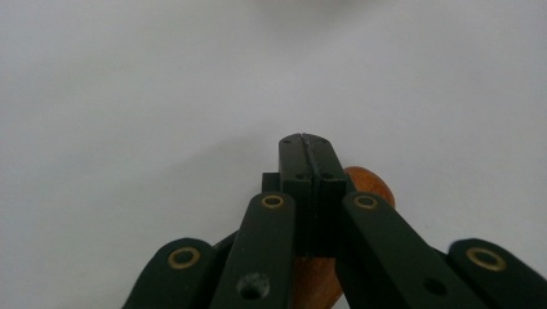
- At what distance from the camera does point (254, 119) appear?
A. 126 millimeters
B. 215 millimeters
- A. 126 millimeters
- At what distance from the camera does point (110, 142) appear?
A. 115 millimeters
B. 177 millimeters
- A. 115 millimeters
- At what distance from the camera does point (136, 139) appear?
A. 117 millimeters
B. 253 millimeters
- A. 117 millimeters
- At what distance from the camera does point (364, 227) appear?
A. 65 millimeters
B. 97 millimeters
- A. 65 millimeters
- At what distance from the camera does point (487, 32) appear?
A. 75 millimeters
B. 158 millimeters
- B. 158 millimeters
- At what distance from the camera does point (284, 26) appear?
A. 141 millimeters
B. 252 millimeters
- A. 141 millimeters
